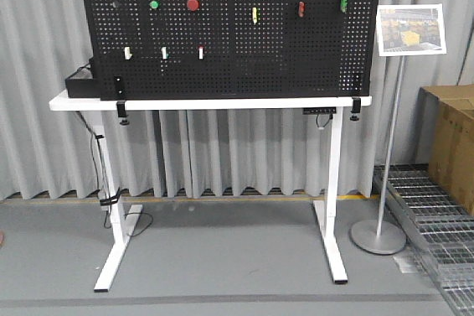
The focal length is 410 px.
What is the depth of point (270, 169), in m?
2.462
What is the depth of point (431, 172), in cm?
231.7
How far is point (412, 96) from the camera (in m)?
2.390
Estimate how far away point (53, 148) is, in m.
2.390
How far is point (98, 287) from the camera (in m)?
1.858
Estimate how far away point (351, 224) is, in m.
2.263
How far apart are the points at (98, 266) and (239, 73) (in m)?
1.186
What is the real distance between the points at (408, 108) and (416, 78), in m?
0.179
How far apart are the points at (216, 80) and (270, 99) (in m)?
0.207
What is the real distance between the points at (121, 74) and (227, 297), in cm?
101.1
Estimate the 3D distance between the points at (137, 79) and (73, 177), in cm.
132.5
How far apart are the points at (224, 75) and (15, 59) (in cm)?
138.3
